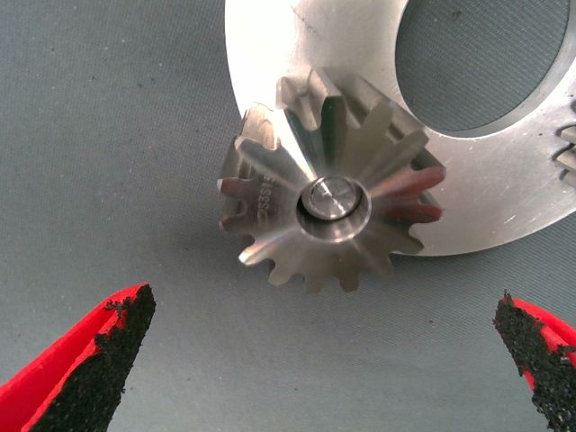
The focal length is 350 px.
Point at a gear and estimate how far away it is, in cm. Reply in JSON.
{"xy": [327, 177], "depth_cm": 7.5}
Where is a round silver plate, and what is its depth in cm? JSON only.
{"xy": [502, 193], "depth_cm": 11.5}
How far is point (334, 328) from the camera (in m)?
0.154
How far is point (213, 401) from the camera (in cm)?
17.6
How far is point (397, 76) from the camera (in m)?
0.101
